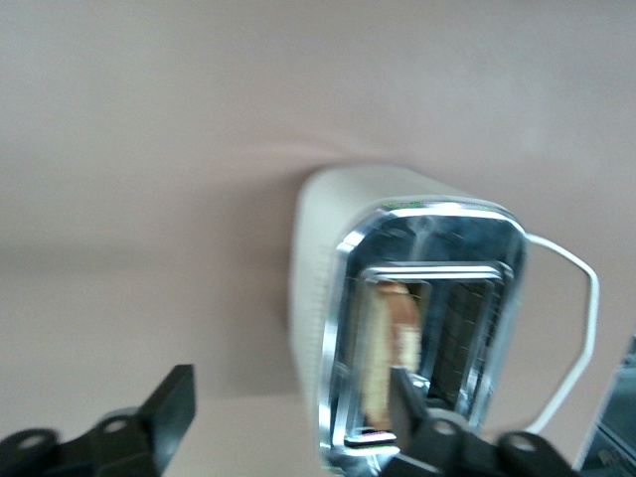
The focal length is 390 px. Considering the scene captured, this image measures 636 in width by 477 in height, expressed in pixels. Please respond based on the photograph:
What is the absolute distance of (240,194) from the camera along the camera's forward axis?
40.6cm

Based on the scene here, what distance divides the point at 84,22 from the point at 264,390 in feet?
1.428

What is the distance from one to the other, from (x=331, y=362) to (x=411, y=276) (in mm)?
87

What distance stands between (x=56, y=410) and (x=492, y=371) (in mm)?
474

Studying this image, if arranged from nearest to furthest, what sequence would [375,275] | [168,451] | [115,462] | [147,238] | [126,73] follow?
[115,462] < [168,451] < [375,275] < [126,73] < [147,238]

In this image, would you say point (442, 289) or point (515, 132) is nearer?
point (442, 289)

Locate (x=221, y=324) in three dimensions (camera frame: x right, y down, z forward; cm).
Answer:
(-11.6, 9.9, 45.0)

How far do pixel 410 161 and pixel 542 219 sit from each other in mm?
207

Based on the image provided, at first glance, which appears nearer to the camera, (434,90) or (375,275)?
(375,275)

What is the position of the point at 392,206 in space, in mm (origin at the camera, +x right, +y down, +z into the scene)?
(48, -23, 257)

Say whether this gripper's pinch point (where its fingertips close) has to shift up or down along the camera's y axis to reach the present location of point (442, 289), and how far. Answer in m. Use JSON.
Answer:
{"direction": "up", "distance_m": 0.024}

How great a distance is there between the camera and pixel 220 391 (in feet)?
1.573

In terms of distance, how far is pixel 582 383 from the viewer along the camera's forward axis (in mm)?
622

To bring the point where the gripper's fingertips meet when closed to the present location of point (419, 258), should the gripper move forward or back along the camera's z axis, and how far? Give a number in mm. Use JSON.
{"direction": "forward", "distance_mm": 102}

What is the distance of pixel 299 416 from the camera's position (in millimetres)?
520

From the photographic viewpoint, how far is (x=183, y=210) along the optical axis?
0.398 metres

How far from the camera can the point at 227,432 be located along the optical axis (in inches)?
19.81

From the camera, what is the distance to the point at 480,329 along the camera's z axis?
0.303m

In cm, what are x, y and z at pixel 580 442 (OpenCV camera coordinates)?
(46.0, 35.8, 67.3)

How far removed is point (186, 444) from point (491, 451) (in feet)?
1.624

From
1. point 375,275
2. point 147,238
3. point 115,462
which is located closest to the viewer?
point 115,462

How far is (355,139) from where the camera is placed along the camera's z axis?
1.353 ft

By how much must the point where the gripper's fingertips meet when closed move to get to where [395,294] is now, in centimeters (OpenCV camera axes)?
(6.2, -2.2, 10.0)

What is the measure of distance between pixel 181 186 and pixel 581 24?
471mm

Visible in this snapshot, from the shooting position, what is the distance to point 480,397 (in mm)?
325

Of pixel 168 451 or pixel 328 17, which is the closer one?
pixel 168 451

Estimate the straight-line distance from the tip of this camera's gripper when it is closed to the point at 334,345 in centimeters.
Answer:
12.0
